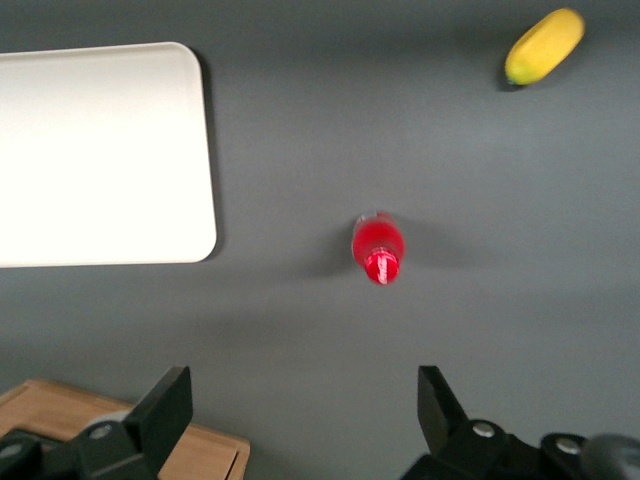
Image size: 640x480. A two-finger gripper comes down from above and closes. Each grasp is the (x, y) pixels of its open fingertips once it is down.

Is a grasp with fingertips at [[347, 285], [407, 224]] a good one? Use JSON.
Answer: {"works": true}

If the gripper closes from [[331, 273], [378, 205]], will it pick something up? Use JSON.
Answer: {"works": false, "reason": "misses"}

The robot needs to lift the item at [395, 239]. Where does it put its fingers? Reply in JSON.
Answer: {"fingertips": [[337, 268], [421, 239]]}

